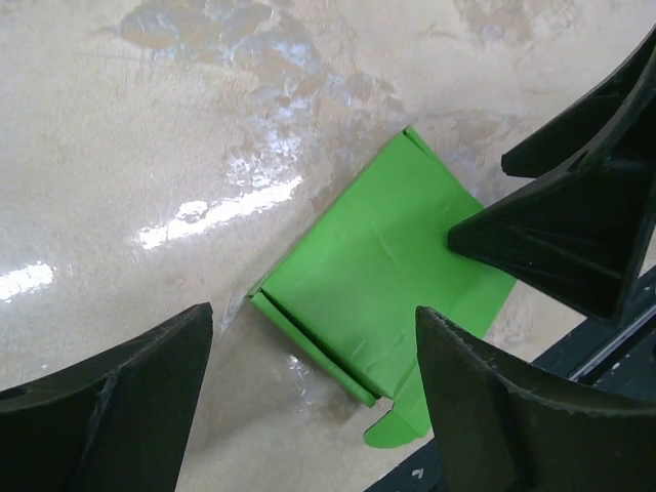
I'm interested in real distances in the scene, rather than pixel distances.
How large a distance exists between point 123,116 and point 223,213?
66mm

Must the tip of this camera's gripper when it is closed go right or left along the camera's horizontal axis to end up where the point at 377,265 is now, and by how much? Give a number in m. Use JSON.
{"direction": "right", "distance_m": 0.029}

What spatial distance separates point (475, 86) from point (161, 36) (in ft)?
0.68

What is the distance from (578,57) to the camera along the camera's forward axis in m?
0.34

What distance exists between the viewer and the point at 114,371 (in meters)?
0.08

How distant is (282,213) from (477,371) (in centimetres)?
14.9

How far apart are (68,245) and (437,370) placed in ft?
0.54

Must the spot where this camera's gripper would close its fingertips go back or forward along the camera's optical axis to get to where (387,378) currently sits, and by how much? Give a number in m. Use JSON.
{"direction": "forward", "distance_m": 0.038}

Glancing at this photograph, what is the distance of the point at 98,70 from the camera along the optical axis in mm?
189

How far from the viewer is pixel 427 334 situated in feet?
0.42

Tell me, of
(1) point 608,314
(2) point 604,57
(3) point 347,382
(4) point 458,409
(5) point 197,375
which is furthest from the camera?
(2) point 604,57

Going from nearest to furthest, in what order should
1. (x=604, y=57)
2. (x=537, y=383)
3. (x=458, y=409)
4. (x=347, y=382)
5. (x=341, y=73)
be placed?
(x=537, y=383) < (x=458, y=409) < (x=347, y=382) < (x=341, y=73) < (x=604, y=57)

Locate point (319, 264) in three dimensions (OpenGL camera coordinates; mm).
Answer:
(-7, -7, -189)

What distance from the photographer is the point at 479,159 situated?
27.6 centimetres

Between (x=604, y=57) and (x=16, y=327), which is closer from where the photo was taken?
(x=16, y=327)

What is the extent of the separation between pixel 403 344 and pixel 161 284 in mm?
119

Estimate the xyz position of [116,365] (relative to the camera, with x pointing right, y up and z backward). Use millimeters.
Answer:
(-49, -26, -88)

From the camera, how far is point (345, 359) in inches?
7.22

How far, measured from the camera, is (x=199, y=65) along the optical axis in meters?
0.21

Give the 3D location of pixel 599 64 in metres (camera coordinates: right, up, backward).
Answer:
(0.232, 0.162, -0.346)

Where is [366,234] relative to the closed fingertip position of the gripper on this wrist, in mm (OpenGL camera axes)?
(24, 32, -50)

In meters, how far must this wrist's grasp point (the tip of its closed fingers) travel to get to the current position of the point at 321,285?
0.04

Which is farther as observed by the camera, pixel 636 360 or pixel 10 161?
pixel 636 360

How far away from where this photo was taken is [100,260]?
0.587 feet

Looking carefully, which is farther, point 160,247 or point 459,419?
point 160,247

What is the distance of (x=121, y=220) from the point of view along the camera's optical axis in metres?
0.18

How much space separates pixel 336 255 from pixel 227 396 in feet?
0.28
